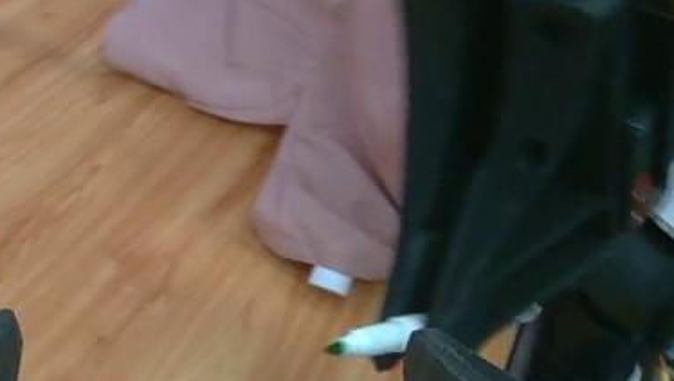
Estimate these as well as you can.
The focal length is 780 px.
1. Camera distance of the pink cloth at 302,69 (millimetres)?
722 millimetres
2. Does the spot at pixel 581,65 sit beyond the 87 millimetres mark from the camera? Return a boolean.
True
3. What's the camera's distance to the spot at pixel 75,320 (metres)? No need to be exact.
0.53 metres
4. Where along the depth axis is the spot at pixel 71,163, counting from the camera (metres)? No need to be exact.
0.65 metres
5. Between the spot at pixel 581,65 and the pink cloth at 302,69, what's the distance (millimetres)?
544 millimetres
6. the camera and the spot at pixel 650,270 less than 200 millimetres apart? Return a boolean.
False
